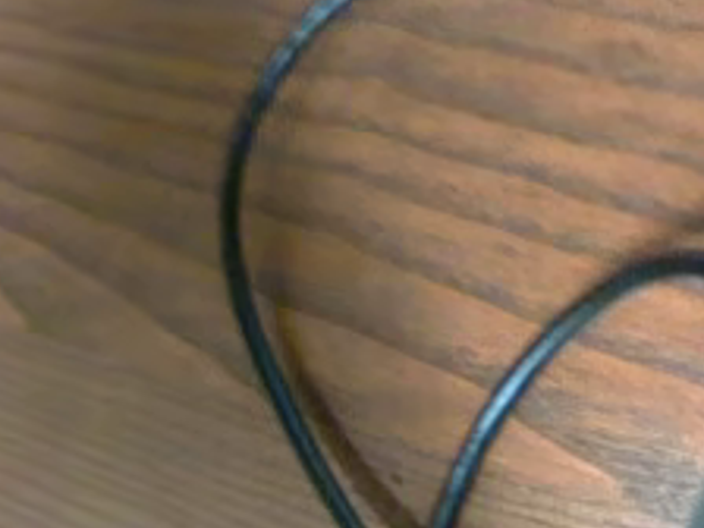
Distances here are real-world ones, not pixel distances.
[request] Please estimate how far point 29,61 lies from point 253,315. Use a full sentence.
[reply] Point 29,61 and point 253,315 are 0.110 metres apart.
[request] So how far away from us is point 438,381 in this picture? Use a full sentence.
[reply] The depth at point 438,381 is 0.195 metres.
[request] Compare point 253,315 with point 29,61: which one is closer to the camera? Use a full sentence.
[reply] In this photo, of point 253,315 and point 29,61, the one closer to the camera is point 253,315.
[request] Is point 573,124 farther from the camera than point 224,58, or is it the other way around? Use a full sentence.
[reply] Of the two, point 573,124 and point 224,58, the farther is point 224,58.
